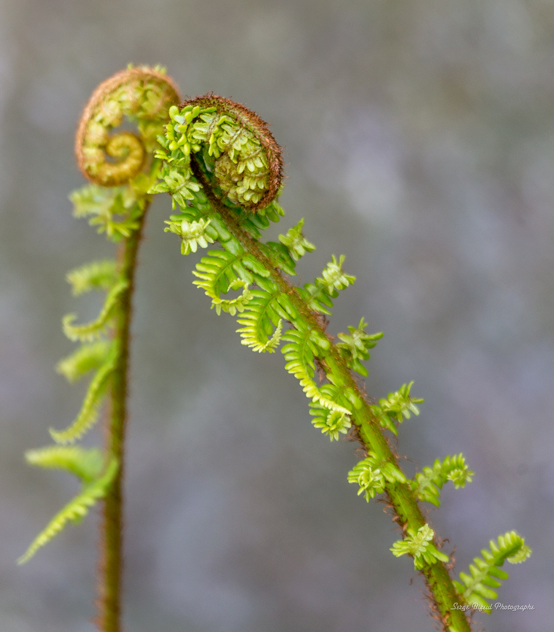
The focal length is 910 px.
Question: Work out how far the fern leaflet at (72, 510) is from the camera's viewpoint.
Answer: 200 mm

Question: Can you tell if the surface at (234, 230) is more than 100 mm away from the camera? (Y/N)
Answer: Y

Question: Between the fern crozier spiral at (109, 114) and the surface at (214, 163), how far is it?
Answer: 29 mm

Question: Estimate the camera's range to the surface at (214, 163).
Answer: 195 mm

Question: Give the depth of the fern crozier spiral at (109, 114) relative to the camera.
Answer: 204 mm

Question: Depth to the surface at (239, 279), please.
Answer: 193 mm

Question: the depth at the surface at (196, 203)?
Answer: 195 mm

